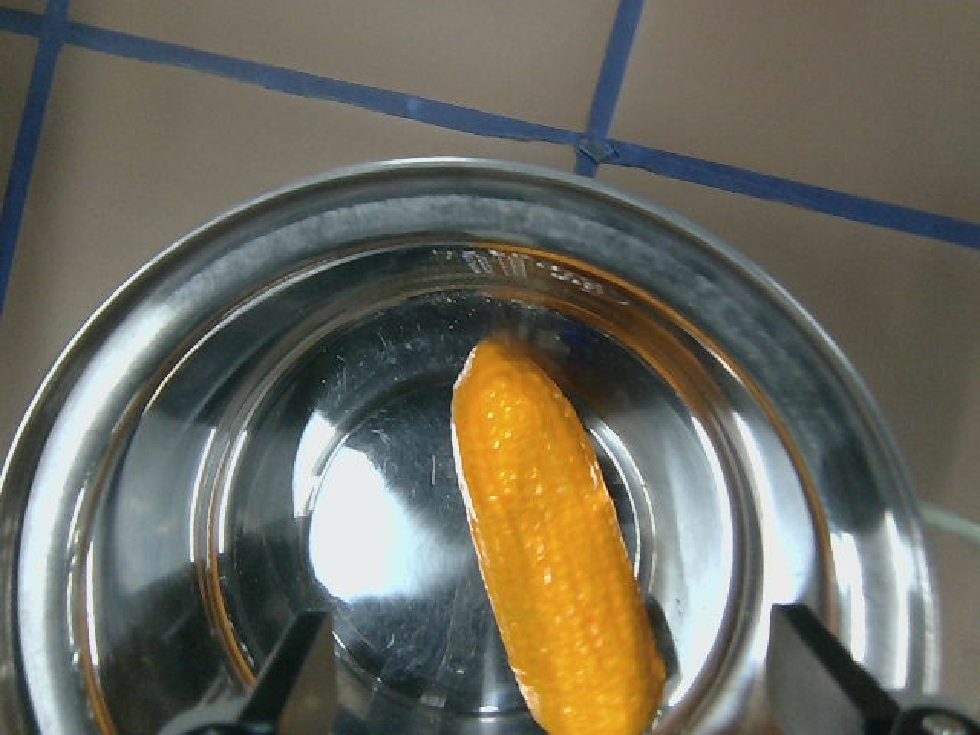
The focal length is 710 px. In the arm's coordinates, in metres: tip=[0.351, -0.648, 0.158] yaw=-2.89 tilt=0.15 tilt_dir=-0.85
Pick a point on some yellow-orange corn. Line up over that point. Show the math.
Yellow-orange corn: at (587, 665)
Spot straight below the gripper: (546, 556)
Gap right in the image ≈ 0.012 m
Gap up in the image ≈ -0.036 m
Image right, in the arm's axes = (cos(yaw), sin(yaw)) = (cos(-2.89), sin(-2.89)) = (-0.969, -0.249)
Image up, in the arm's axes = (-sin(yaw), cos(yaw)) = (0.249, -0.969)
Move = gap right × image right + gap up × image up = 0.012 × (-0.969, -0.249) + (-0.036) × (0.249, -0.969) = (-0.021, 0.032) m
Target = tip + move = (0.351, -0.648) + (-0.021, 0.032) = (0.330, -0.616) m
Length of the move = √((-0.021)² + 0.032²) = 0.038 m
Lined up to begin with (within 0.02 m)? 0.038 ≥ 0.02, so no
